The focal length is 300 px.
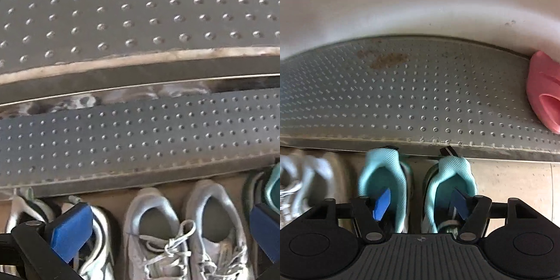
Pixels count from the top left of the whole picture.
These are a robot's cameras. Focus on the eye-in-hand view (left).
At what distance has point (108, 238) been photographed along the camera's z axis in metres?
0.412

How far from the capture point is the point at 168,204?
40.7 cm

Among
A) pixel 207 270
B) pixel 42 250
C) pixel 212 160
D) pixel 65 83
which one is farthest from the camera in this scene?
pixel 212 160

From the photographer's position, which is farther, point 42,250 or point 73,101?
point 73,101

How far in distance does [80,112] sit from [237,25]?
1.072ft

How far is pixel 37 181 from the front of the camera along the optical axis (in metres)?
0.460

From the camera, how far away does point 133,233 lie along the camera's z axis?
16.02 inches

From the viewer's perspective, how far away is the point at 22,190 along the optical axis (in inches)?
17.54

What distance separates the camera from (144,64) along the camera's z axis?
0.215 m

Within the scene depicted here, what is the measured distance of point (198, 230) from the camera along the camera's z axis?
398mm

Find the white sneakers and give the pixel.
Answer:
(186,241)

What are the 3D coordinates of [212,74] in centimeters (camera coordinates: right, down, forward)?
(5.1, -4.7, 21.2)

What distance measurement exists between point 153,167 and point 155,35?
26.7 cm

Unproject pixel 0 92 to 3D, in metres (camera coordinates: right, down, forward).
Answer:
(-0.105, -0.035, 0.211)

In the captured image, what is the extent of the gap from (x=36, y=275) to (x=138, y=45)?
18.2 cm

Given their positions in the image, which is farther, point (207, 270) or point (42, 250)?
point (207, 270)

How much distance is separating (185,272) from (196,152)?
0.605 feet

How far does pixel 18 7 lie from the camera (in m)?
0.244
